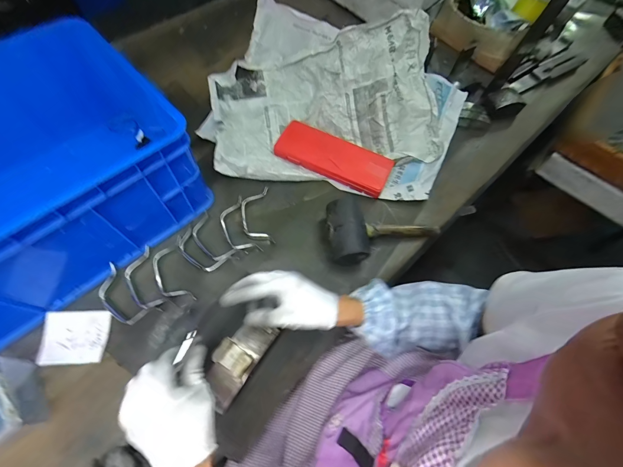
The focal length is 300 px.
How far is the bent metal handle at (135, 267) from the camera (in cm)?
51.5
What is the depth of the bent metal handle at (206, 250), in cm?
55.9
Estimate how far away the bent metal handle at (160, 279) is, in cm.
51.9
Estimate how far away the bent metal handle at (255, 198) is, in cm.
58.3
